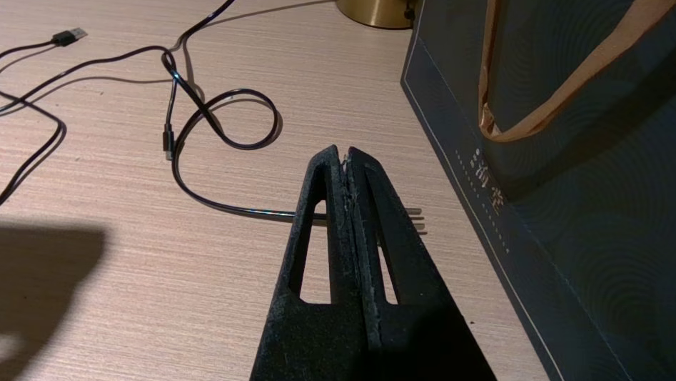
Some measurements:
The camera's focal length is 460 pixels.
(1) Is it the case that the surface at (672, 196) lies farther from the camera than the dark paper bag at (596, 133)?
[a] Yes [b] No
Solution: b
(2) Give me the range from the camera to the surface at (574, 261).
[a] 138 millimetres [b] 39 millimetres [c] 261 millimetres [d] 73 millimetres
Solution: c
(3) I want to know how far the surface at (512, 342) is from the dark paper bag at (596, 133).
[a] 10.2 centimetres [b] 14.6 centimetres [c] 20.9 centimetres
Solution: b
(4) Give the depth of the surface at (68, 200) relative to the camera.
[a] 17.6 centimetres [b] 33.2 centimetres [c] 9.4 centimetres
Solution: b
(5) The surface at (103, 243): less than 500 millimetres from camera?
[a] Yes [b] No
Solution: a
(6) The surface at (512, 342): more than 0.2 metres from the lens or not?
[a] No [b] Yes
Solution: b
